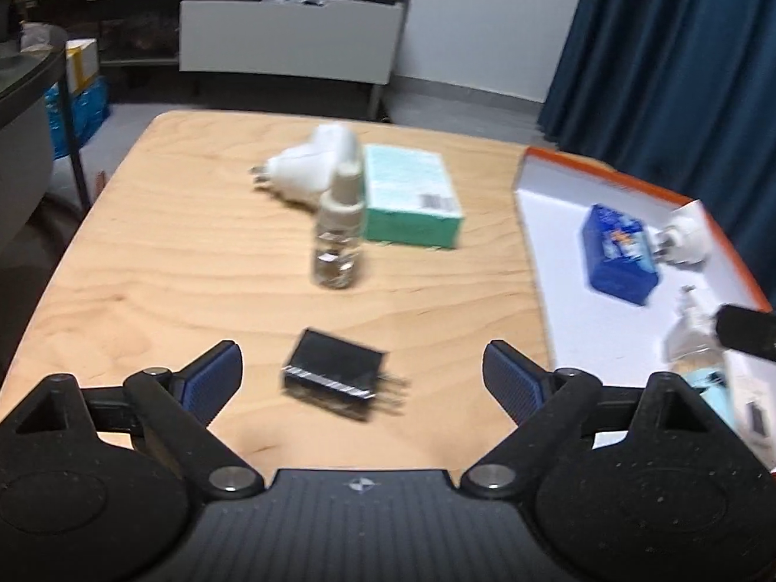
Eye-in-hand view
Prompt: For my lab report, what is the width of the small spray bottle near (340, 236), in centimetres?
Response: 2.8 centimetres

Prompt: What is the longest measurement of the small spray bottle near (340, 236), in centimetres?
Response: 8.0 centimetres

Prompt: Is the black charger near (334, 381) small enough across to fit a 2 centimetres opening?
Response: no

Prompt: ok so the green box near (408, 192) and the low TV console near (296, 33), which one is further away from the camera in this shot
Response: the low TV console

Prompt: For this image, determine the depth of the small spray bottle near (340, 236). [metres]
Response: 0.262 metres

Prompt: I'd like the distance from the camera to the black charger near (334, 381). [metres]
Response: 0.209 metres

